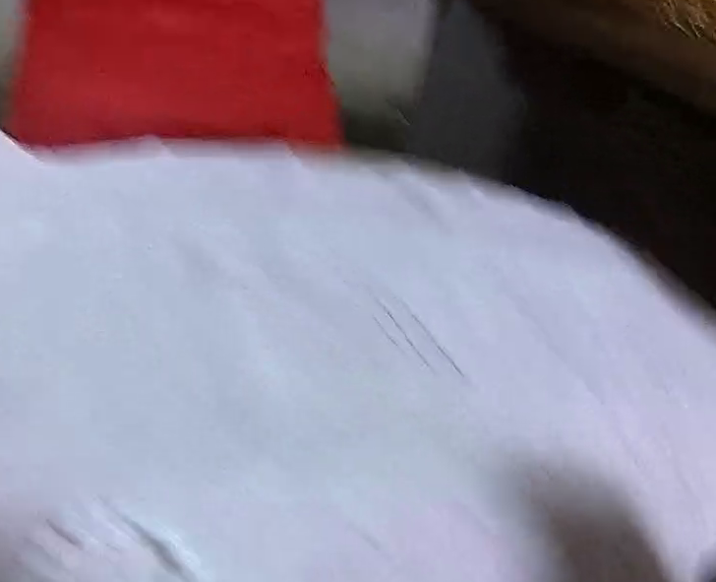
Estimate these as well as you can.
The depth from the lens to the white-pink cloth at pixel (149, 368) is 25.2 centimeters.
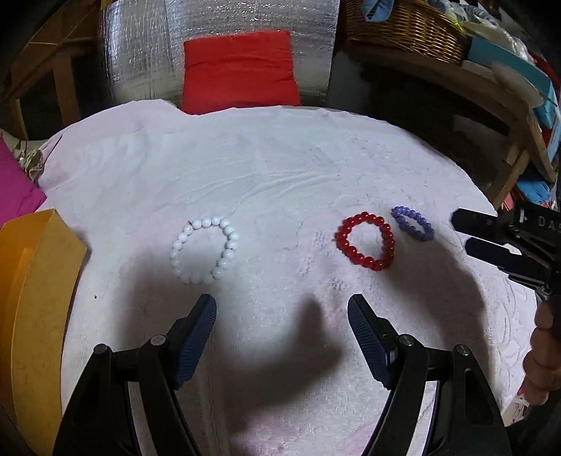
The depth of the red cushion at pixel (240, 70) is 54.0 centimeters.
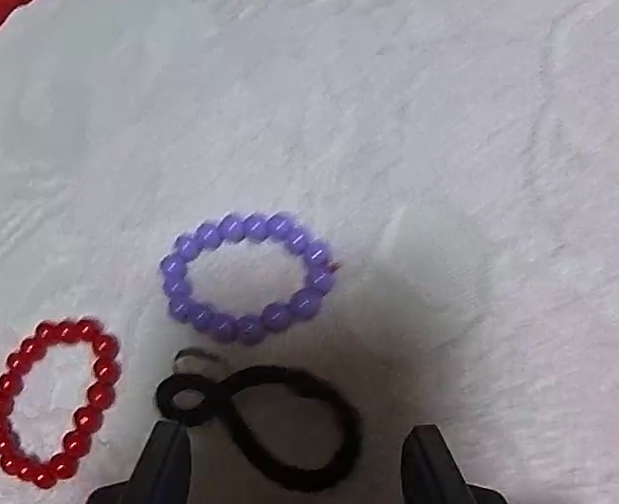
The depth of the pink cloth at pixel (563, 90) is 18.3 centimeters.
